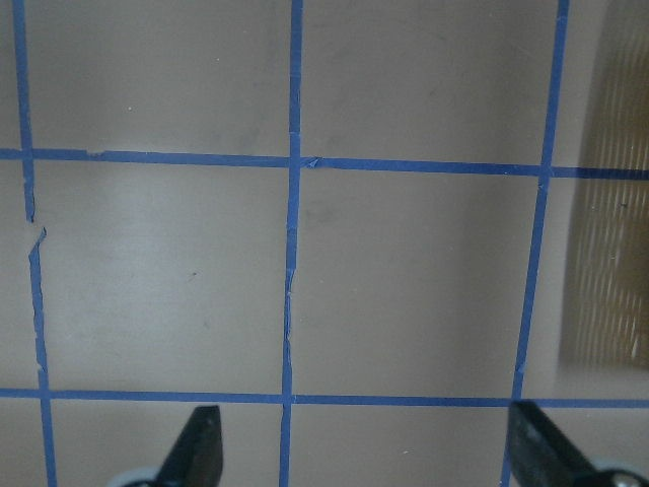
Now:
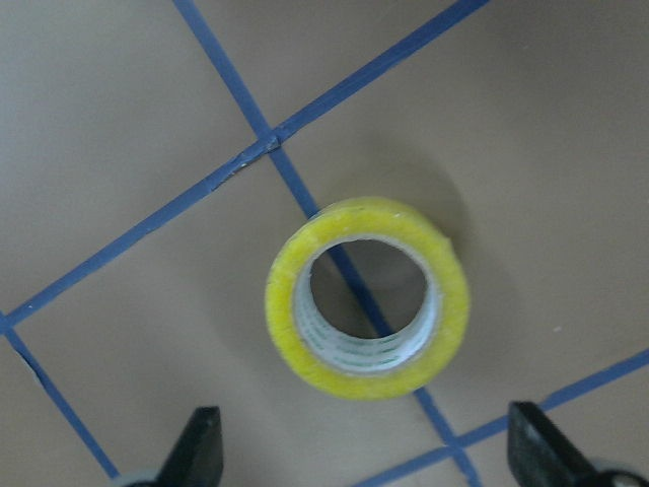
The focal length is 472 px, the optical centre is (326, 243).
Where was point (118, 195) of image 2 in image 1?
out of view
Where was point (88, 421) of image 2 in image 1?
out of view
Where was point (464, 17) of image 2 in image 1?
out of view
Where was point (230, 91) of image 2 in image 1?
out of view
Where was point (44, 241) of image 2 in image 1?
out of view
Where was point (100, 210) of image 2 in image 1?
out of view
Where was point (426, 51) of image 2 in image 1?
out of view
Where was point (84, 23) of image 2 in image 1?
out of view
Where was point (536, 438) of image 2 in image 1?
on the gripper
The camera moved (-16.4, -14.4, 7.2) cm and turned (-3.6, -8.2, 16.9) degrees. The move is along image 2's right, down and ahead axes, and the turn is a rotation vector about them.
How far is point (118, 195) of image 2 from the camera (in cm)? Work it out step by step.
In image 1: out of view, so can't triangulate
Depth by eye ≈ 35.7 cm
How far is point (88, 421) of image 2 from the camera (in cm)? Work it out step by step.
In image 1: out of view, so can't triangulate
Depth by eye ≈ 41.3 cm
